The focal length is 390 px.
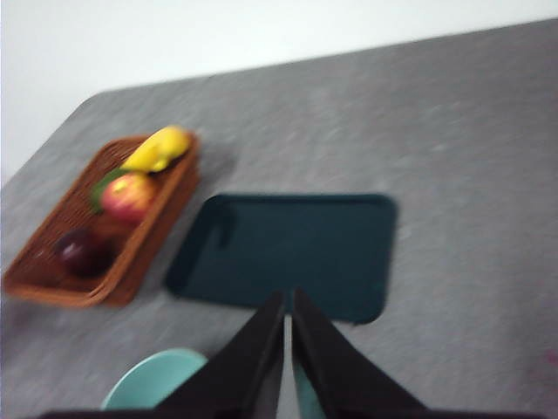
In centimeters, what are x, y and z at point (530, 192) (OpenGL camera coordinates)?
(25.3, 1.7, -40.9)

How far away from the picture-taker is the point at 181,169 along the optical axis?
1.758 ft

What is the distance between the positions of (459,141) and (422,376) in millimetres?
291

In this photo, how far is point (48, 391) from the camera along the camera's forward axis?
443 millimetres

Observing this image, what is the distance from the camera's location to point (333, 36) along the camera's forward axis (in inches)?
27.75

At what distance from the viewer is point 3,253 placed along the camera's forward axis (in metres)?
0.654

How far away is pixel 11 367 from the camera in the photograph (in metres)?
0.482

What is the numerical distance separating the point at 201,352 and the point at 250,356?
36.1 centimetres

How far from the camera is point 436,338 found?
0.345 meters

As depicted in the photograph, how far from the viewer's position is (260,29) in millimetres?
734

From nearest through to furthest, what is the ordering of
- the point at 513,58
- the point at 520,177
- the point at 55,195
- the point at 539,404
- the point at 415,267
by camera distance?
the point at 539,404 → the point at 415,267 → the point at 520,177 → the point at 513,58 → the point at 55,195

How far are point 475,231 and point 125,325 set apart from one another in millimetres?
406

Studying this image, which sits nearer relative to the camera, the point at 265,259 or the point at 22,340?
the point at 265,259

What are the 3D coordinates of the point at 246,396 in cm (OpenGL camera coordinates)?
(-0.7, -3.3, -7.0)

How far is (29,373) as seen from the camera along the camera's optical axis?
1.535ft

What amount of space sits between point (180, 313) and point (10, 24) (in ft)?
2.796

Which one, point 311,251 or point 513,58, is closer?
point 311,251

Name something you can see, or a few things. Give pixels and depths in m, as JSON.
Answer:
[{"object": "dark tray", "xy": [288, 249], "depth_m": 0.459}]
